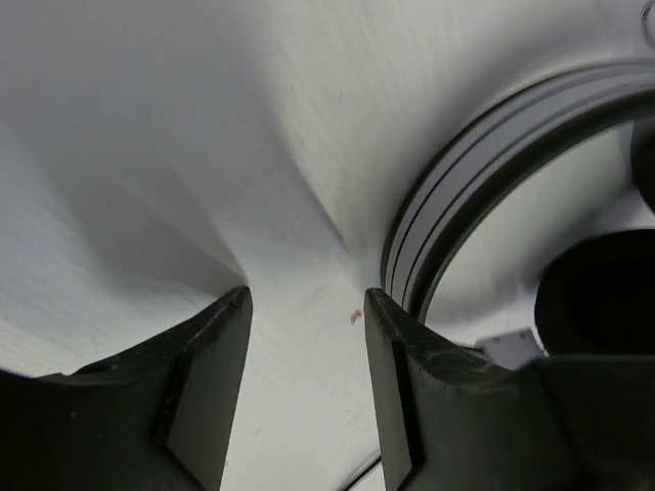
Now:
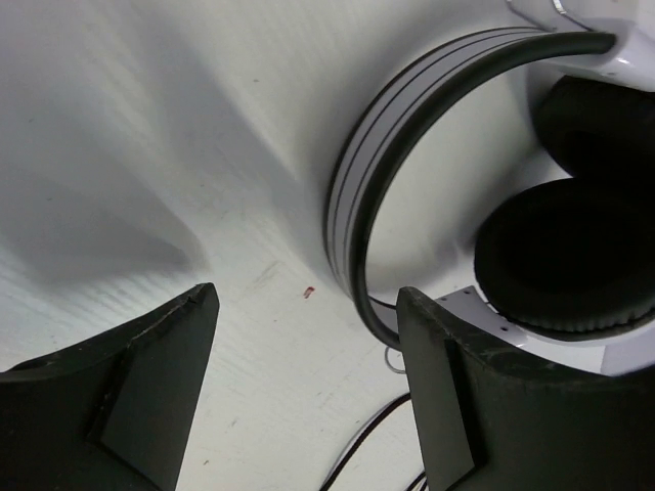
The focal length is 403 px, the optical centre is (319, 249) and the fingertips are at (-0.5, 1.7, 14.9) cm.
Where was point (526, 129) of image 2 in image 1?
[622, 165]
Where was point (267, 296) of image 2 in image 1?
[312, 317]
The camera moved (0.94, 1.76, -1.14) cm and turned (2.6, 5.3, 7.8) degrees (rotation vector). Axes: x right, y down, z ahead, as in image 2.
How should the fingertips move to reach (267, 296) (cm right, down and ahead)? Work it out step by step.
Same point in image 1: (312, 317)
Lens distortion: small
Without the rotation = (312, 317) rotated by (-2.6, -5.3, -7.8) degrees = (285, 339)
Shift in y = 339 - 296 = 43 px
Pixels from centre = 339 - 249 = 90 px
Depth = (focal length × move down - pixels from centre × move ahead) / shift = (403 × 1.76 - 90 × (-1.14)) / 43 = (709.28 - (-102.6)) / 43 = 811.88 / 43 = 18.9 cm
Right of the camera = (x - centre x) × depth / focal length = (267 - 319) × 18.9 / 403 = -2.4 cm
Down from the camera = (y - centre y) × depth / focal length = (296 - 249) × 18.9 / 403 = 2.2 cm
Offset = (right, down, depth) - fingertips = (-2.4, 2.2, 18.9) - (-0.5, 1.7, 14.9) = (-1.9, 0.5, 4.0) cm
Between the fingers? no
